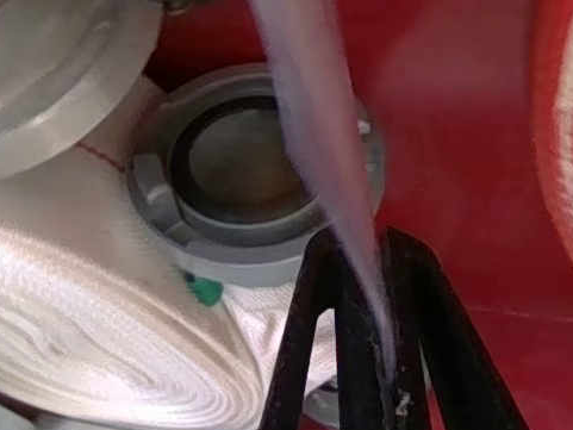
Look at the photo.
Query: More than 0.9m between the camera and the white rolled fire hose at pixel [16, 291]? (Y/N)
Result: N
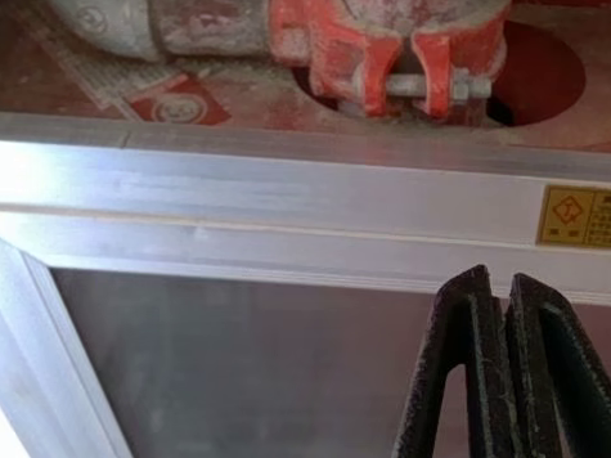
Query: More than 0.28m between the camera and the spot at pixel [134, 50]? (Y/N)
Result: Y
